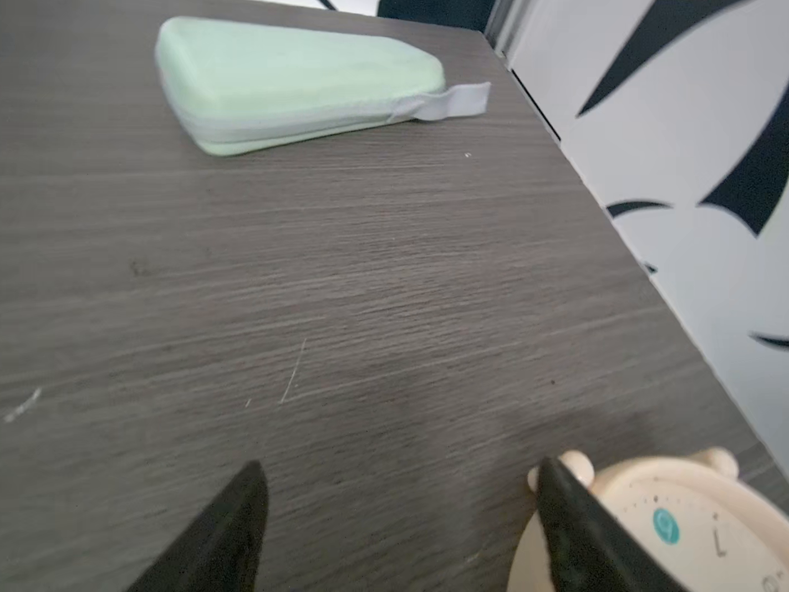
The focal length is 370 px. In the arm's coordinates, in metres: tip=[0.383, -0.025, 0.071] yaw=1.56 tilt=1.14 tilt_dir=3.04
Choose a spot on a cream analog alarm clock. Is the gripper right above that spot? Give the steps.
Cream analog alarm clock: pixel (721, 542)
Going straight down, the gripper lands at: (374, 505)
Gap right in the image ≈ 0.119 m
Gap up in the image ≈ -0.012 m
Image right, in the arm's axes = (cos(yaw), sin(yaw)) = (cos(1.56), sin(1.56)) = (0.011, 1.000)
Image up, in the arm's axes = (-sin(yaw), cos(yaw)) = (-1.000, 0.011)
Move = gap right · image right + gap up · image up = 0.119 · (0.011, 1.000) + (-0.012) · (-1.000, 0.011) = (0.013, 0.119) m
New position = tip + move = (0.383, -0.025) + (0.013, 0.119) = (0.396, 0.094) m
Distance to move = √(0.013² + 0.119²) = 0.120 m
Lined up (within 0.02 m)? 0.120 ≥ 0.02, so no
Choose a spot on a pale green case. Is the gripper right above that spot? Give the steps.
Pale green case: pixel (263, 86)
Going straight down, the gripper lands at: (374, 505)
Gap right in the image ≈ -0.073 m
Gap up in the image ≈ 0.171 m
Image right, in the arm's axes = (cos(yaw), sin(yaw)) = (cos(1.56), sin(1.56)) = (0.011, 1.000)
Image up, in the arm's axes = (-sin(yaw), cos(yaw)) = (-1.000, 0.011)
Move = gap right · image right + gap up · image up = -0.073 · (0.011, 1.000) + 0.171 · (-1.000, 0.011) = (-0.172, -0.071) m
New position = tip + move = (0.383, -0.025) + (-0.172, -0.071) = (0.211, -0.096) m
Distance to move = √((-0.172)² + (-0.071)²) = 0.186 m
Lined up (within 0.02 m)? 0.186 ≥ 0.02, so no
